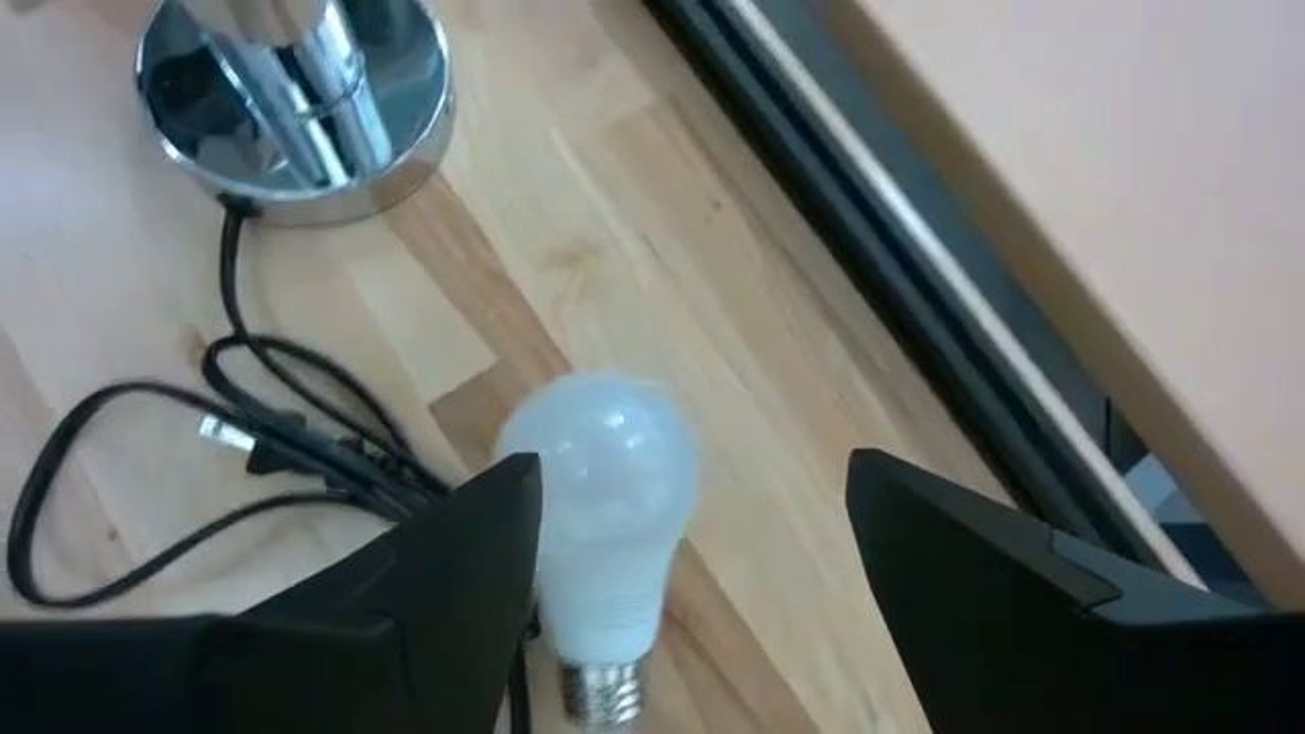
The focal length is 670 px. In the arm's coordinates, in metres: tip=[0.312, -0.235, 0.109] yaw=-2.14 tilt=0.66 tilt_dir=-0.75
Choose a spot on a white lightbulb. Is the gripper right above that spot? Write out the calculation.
White lightbulb: at (602, 490)
Where the gripper would land: (659, 502)
Gap right in the picture ≈ -0.014 m
Gap up in the picture ≈ 0.002 m
Picture right, in the arm's axes = (cos(yaw), sin(yaw)) = (cos(-2.14), sin(-2.14)) = (-0.539, -0.842)
Picture up, in the arm's axes = (-sin(yaw), cos(yaw)) = (0.842, -0.539)
Move = gap right × picture right + gap up × picture up = -0.014 × (-0.539, -0.842) + 0.002 × (0.842, -0.539) = (0.009, 0.011) m
New position = tip + move = (0.312, -0.235) + (0.009, 0.011) = (0.321, -0.224) m
Distance to move = √(0.009² + 0.011²) = 0.014 m
Lined up (within 0.02 m)? 0.014 < 0.02, so yes
